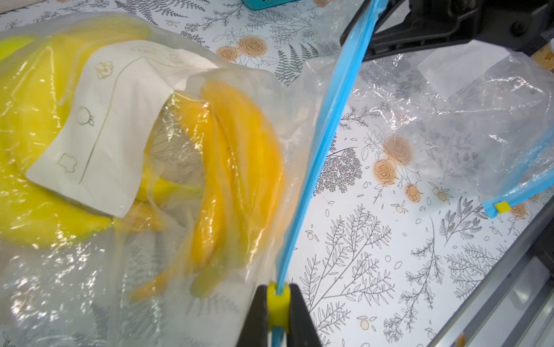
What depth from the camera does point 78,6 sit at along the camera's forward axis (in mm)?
285

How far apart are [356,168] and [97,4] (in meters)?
0.39

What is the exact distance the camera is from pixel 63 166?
158 mm

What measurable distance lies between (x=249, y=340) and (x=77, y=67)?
20.1cm

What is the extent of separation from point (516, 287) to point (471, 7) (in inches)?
10.87

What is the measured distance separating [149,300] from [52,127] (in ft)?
0.45

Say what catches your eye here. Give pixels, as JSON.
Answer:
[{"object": "blue zip strip", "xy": [328, 143]}]

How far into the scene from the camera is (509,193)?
216 mm

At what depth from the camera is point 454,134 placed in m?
0.32

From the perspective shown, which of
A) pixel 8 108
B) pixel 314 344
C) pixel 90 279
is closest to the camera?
pixel 314 344

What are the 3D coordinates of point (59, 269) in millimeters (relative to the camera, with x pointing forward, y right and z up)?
(171, -167, -68)

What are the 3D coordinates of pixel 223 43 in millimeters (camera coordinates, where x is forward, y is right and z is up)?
(306, -74, 169)

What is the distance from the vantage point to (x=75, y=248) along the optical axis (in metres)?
0.18

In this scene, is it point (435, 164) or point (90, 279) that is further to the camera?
point (435, 164)

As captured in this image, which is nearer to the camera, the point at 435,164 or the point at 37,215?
the point at 37,215

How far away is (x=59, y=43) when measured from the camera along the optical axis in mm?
158

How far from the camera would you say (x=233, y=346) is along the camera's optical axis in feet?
0.57

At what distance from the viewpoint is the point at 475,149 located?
314 millimetres
